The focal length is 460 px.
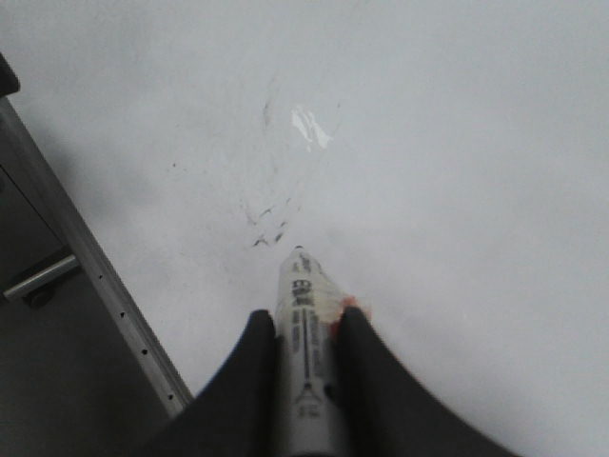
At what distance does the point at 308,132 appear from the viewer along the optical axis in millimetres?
227

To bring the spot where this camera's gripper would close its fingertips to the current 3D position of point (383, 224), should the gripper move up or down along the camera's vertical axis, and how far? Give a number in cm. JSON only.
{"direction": "up", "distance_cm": 2.9}

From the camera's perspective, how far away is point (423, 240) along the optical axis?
0.631 ft

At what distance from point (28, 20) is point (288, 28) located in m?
0.280

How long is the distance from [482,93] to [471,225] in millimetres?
51

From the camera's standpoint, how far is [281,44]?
0.239 metres

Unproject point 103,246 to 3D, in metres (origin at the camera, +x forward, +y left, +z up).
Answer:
(0.313, 0.137, -0.018)

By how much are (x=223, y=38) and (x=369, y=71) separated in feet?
0.321

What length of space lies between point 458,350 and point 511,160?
0.076 m

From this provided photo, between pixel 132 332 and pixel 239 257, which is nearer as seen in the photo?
pixel 239 257

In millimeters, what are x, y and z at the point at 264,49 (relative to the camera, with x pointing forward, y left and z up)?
(245, 23, 88)

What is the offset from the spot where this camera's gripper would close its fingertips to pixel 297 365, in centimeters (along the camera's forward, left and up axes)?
(-1.9, 0.3, 0.1)

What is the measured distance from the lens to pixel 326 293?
0.604ft

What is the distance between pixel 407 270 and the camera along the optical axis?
19.5 centimetres

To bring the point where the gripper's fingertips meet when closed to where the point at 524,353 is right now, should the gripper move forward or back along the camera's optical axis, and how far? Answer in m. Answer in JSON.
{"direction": "forward", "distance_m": 0.052}

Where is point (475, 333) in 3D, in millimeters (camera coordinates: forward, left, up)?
(179, -64, -44)

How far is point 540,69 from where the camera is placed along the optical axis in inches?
6.78

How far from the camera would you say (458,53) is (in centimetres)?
18.9

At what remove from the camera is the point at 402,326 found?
195mm

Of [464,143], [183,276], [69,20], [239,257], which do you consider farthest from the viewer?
[69,20]

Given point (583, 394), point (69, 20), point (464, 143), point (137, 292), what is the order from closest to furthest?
point (583, 394), point (464, 143), point (137, 292), point (69, 20)

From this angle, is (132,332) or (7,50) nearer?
(132,332)

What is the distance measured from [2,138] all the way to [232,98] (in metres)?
0.243

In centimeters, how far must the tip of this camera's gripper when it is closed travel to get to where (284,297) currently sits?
1.9

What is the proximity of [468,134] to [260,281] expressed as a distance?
0.121 m

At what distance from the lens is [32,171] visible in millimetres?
360
